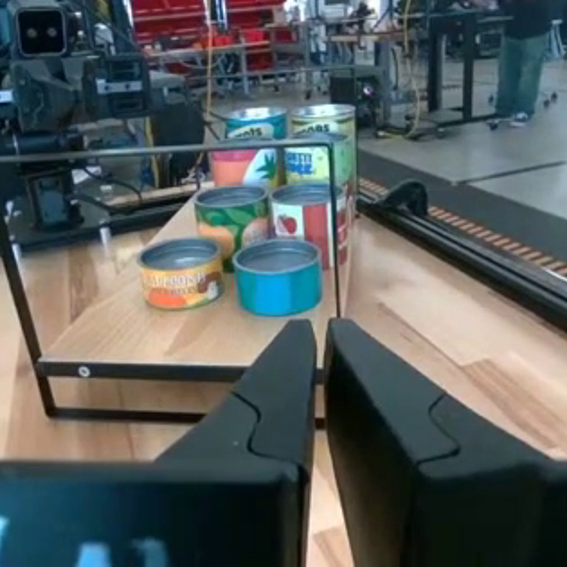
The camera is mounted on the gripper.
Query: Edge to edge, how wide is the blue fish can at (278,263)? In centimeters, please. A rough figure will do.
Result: 6 cm
